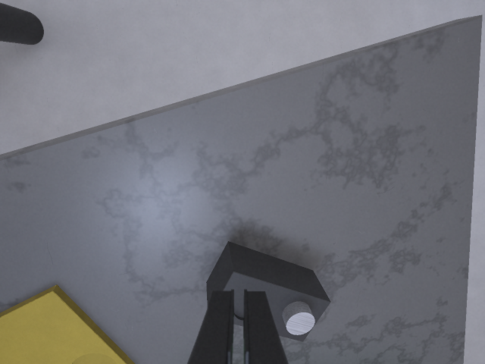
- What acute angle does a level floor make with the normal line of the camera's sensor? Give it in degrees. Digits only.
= 67
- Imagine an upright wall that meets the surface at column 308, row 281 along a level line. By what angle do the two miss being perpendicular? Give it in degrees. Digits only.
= 90
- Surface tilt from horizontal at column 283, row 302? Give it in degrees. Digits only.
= 1
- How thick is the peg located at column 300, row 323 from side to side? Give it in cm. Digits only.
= 2.6
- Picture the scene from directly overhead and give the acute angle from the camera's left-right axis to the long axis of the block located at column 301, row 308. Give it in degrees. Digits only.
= 26
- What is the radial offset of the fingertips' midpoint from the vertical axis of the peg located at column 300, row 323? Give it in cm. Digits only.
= 14.0
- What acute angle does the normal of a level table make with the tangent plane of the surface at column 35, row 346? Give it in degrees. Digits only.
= 90
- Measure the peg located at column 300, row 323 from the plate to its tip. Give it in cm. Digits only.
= 1.3
